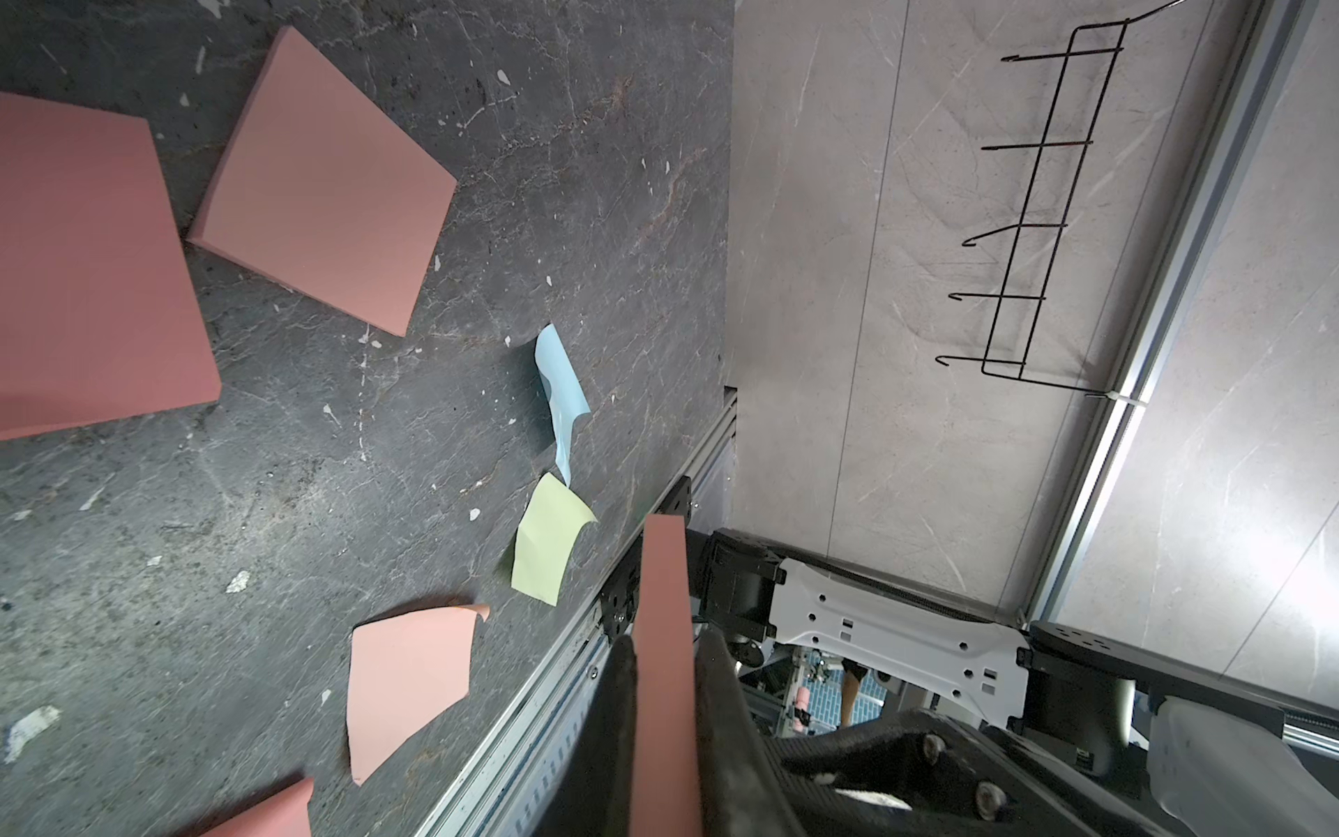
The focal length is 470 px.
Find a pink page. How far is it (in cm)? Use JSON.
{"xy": [328, 199], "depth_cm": 17.6}
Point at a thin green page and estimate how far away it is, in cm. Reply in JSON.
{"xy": [555, 515], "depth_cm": 34.6}
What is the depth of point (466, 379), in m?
0.252
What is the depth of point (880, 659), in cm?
37.8
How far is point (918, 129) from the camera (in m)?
0.542
